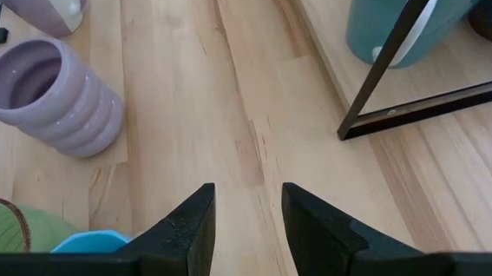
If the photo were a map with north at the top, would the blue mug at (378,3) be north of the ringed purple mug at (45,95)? yes
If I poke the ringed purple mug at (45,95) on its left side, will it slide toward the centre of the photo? yes
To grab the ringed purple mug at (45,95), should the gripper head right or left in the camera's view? left
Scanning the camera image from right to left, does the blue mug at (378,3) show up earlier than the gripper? yes
